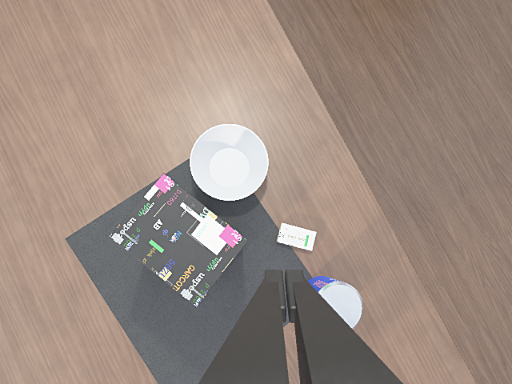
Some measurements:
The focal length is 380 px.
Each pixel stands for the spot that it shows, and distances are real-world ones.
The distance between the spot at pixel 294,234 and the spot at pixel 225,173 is 0.161 m.
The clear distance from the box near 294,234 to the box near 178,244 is 0.060 m.
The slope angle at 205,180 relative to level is 60°.
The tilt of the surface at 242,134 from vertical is 28°.
